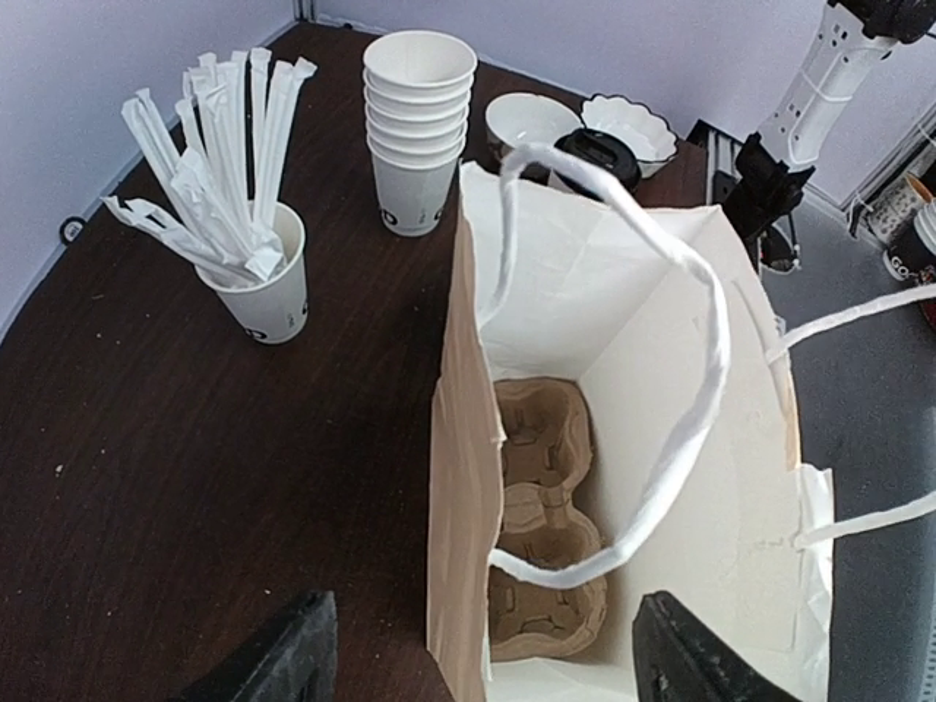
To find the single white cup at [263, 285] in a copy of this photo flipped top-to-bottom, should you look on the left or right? left
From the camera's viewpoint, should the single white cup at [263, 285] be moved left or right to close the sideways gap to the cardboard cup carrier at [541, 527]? right
